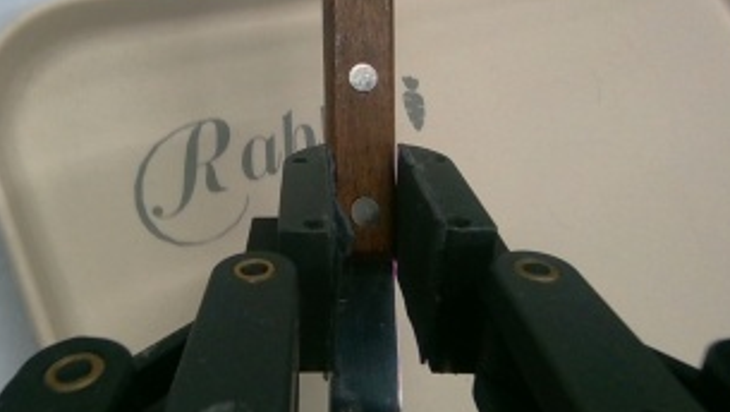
1. how far away is the spot at column 173, row 317 from the camera in this shot
About 119 mm.
2. At which pixel can you see the tray, and how far away, in millimetres?
column 573, row 137, 210 mm
3. Between the riveted handle near column 355, row 77 and the spot at column 147, row 180, how far is it?
That's roughly 62 mm.
4. Compute the depth of the spot at column 312, row 140 in camera coordinates.
The spot at column 312, row 140 sits about 152 mm away.
